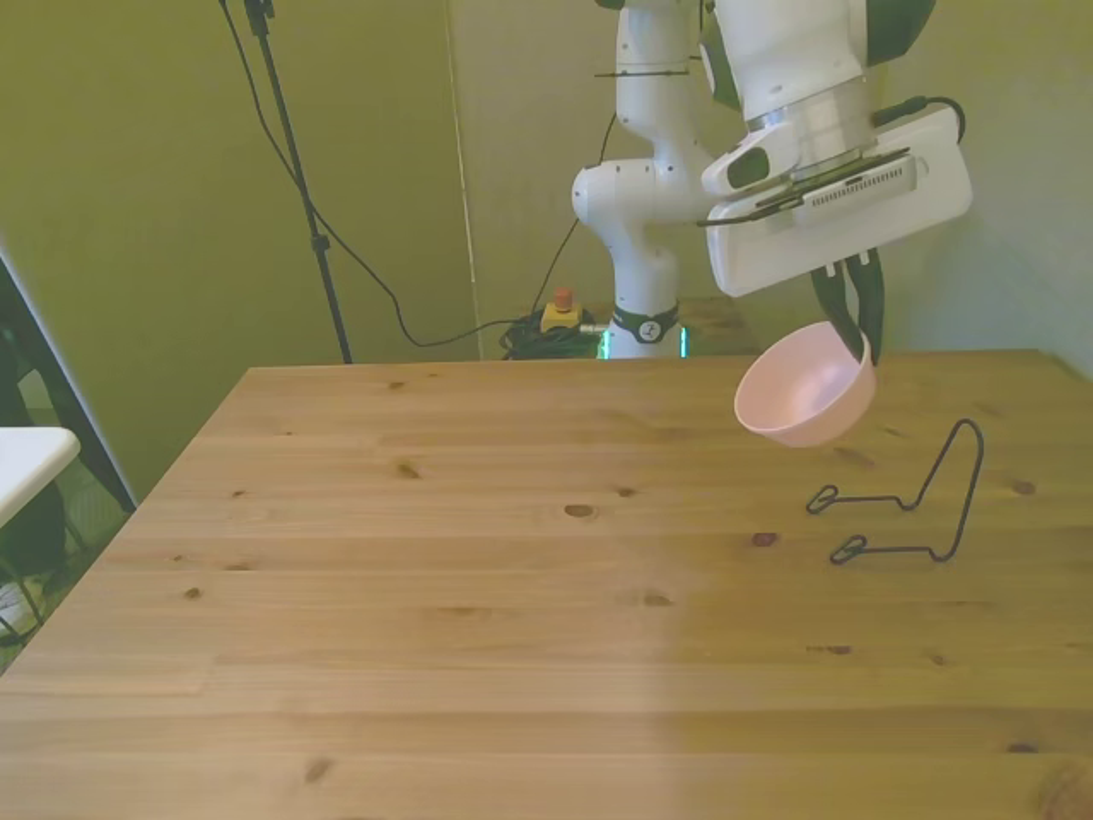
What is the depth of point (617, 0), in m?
0.861
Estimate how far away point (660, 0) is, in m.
0.864
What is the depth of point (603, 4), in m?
0.873
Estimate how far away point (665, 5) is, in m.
0.879
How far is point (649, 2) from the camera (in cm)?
86.7
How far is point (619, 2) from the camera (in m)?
0.866
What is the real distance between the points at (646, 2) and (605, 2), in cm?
5.3
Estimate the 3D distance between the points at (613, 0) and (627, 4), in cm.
2.1
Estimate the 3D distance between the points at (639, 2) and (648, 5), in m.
0.015
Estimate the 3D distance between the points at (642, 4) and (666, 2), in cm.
3.0
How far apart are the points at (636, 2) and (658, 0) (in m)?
0.028
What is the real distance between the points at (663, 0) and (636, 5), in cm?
3.6
